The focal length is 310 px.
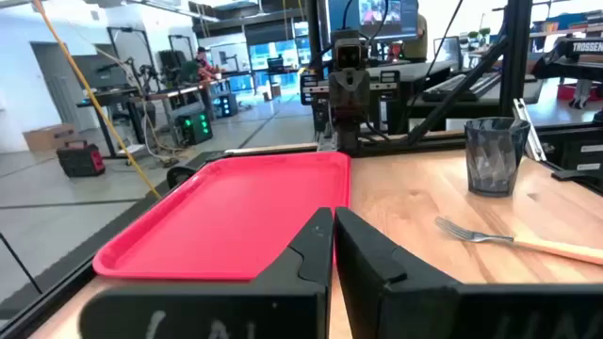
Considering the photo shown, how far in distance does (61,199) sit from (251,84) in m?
3.379

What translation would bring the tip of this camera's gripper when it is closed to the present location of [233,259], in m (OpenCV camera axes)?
(-0.107, 0.100, 0.309)

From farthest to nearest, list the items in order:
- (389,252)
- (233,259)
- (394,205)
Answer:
(394,205), (233,259), (389,252)

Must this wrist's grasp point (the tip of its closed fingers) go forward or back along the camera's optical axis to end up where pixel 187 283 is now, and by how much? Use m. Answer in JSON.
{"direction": "forward", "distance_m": 0.265}

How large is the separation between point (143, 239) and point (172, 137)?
13.990 feet

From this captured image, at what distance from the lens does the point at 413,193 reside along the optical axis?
541mm

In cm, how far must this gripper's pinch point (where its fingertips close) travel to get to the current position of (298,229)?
36.9

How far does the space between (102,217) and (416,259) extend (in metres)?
3.279

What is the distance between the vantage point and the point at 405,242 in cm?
40.8

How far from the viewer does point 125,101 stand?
377.0 centimetres

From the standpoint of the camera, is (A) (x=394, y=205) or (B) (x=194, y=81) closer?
(A) (x=394, y=205)

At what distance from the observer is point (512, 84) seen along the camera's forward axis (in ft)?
2.169

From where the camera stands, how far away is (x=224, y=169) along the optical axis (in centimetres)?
77.7

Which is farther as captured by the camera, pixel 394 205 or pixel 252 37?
pixel 252 37

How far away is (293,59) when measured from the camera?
17.614 feet

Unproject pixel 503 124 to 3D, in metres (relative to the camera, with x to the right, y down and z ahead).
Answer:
(0.332, -0.080, 0.503)

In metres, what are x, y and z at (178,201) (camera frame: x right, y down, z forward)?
(-0.253, 0.057, 0.615)

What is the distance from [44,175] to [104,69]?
1.840m

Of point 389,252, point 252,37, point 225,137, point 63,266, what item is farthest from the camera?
point 252,37

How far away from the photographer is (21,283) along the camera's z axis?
76.94 inches

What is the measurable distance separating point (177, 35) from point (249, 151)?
5298 millimetres

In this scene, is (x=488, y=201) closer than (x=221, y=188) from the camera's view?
Yes

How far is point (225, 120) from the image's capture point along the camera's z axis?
5367mm

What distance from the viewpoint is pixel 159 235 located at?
0.506 meters

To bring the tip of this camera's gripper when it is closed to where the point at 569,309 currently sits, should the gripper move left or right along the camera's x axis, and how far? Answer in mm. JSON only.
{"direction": "right", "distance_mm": 21}

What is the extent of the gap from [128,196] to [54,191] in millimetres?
1234

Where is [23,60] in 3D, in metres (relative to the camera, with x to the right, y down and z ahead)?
(-4.534, -1.813, 4.883)
